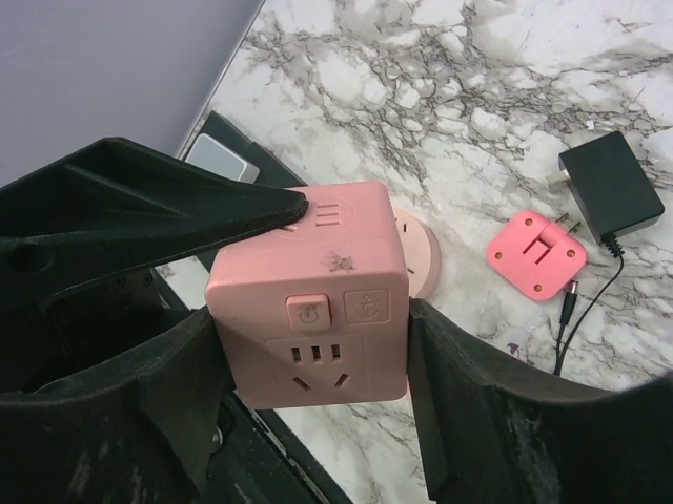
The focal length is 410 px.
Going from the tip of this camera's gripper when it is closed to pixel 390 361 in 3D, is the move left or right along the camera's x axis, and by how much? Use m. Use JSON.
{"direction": "right", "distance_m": 0.022}

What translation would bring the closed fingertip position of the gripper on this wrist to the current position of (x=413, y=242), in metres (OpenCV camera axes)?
(0.072, -0.031, 0.221)

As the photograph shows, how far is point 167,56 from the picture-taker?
0.580 m

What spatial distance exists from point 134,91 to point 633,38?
23.01 inches

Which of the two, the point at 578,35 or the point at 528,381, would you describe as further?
the point at 578,35

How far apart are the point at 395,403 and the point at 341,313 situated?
0.294m

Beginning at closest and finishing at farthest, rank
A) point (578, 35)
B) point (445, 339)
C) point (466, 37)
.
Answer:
1. point (445, 339)
2. point (578, 35)
3. point (466, 37)

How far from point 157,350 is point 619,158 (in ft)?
1.096

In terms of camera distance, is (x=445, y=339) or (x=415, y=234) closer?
(x=445, y=339)

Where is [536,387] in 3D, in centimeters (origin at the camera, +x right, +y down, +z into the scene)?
(3.4, 2.3, 7.0)

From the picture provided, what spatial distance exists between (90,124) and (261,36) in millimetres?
263

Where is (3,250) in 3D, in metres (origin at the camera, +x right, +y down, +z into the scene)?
(-0.084, -0.001, 0.102)

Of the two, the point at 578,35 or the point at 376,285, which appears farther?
the point at 578,35

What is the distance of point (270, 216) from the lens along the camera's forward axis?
133 mm

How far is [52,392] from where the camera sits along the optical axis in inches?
2.83

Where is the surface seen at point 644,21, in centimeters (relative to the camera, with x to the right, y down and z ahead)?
(24.8, -19.0, 33.3)

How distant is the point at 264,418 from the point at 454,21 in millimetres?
472

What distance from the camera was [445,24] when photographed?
0.424 m

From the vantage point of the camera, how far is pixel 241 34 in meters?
0.632

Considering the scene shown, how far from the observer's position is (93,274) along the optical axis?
0.379 ft

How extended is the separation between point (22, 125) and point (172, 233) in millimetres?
540

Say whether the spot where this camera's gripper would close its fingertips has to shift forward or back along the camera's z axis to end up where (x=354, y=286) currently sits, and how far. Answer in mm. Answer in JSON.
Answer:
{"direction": "back", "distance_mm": 32}

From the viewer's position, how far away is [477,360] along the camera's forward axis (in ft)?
0.291

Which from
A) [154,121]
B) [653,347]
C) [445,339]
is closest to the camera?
[445,339]

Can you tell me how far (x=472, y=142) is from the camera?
388mm

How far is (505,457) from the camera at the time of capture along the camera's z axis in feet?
0.216

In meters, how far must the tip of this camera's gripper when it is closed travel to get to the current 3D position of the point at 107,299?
0.089
